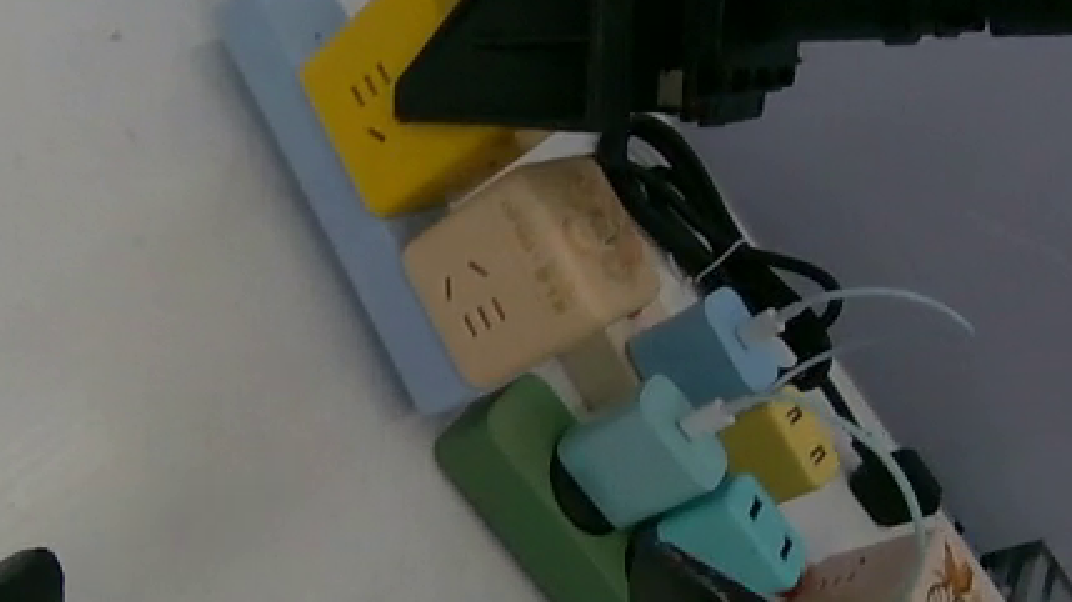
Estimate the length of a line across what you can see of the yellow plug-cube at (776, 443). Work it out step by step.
Actual span ≈ 3.8 cm
Opposite edges: (757, 406), (801, 493)
Span in pixels = √((801 − 757)² + (493 − 406)²) = 97 px
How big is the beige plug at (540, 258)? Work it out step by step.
Actual span ≈ 7.2 cm
Opposite edges: (433, 320), (623, 211)
Span in pixels = √((623 − 433)² + (320 − 211)²) = 219 px
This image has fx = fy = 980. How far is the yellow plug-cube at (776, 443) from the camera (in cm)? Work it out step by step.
Depth = focal length × actual span ÷ span in pixels = 980 × 3.8 ÷ 97 = 38.4 cm
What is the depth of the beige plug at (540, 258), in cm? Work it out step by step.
Depth = focal length × actual span ÷ span in pixels = 980 × 7.2 ÷ 219 = 32.2 cm
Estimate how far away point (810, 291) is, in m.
0.547
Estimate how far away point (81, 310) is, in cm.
30.9
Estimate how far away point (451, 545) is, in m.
0.359
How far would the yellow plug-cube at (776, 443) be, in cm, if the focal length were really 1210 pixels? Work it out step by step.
Depth = focal length × actual span ÷ span in pixels = 1210 × 3.8 ÷ 97 = 47.4 cm
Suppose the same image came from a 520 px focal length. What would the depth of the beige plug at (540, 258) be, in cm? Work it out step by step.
Depth = focal length × actual span ÷ span in pixels = 520 × 7.2 ÷ 219 = 17.1 cm
